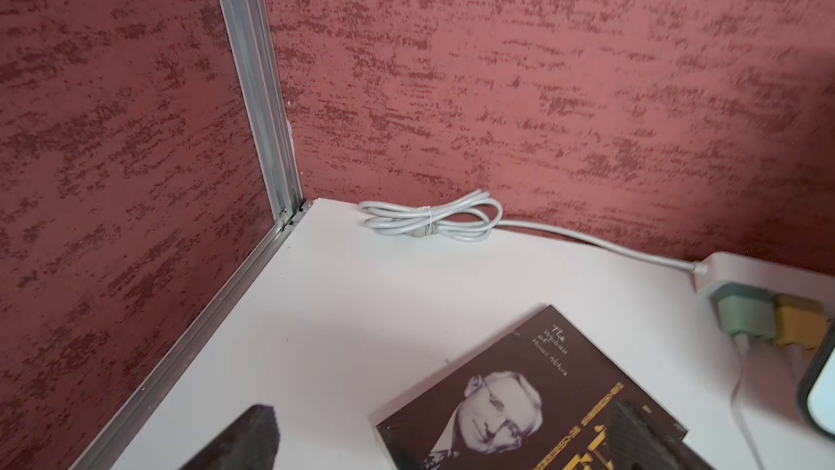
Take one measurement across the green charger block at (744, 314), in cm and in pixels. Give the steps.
True span ~ 4.8 cm
Edge pixels: (744, 285), (744, 333)
Apparent span = 333 - 285 = 48 px
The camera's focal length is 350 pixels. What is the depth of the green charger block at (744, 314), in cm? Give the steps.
Depth = focal length * true span / apparent span = 350 * 4.8 / 48 = 35.0 cm
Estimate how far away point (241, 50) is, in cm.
39.2
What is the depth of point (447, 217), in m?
0.48
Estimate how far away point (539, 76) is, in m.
0.38
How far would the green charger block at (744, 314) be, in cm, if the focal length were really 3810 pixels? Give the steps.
Depth = focal length * true span / apparent span = 3810 * 4.8 / 48 = 381.0 cm
